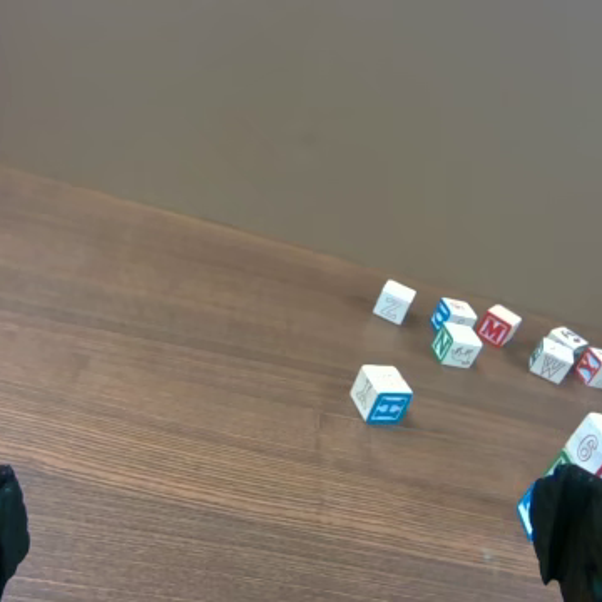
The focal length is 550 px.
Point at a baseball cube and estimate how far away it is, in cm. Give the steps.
Position in the image: (380, 393)
Endpoints: (352, 394), (412, 394)
Size in pixels = 412 - 352 = 60 px
Physical size ~ 4.4 cm
Distance from the camera = focal length * physical size / size in pixels = 550 * 4.4 / 60 = 40.3 cm
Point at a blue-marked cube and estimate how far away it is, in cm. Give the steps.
Position in the image: (455, 311)
Endpoints: (431, 315), (473, 310)
Size in pixels = sqrt((473 - 431)**2 + (315 - 310)**2) = 42 px
Physical size ~ 4.1 cm
Distance from the camera = focal length * physical size / size in pixels = 550 * 4.1 / 42 = 53.7 cm
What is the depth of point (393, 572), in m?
0.294
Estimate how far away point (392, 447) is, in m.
0.382
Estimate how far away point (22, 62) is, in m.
0.539
